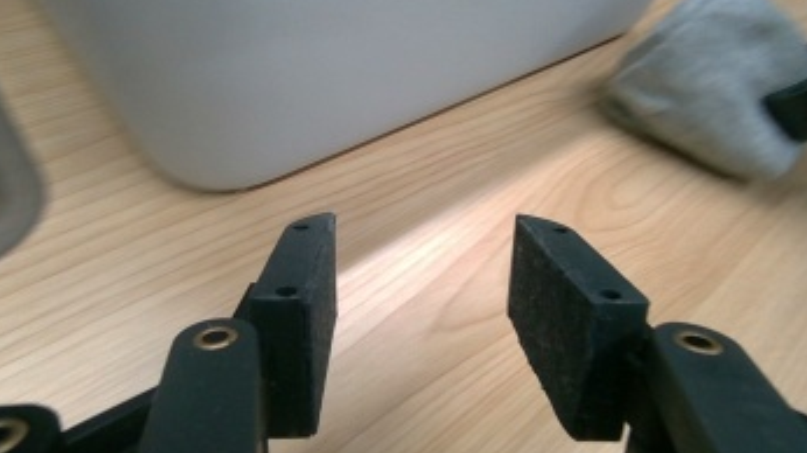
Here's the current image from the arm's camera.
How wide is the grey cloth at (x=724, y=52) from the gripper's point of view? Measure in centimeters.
8

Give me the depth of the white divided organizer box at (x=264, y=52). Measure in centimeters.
13

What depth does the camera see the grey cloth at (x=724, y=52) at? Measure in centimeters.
20

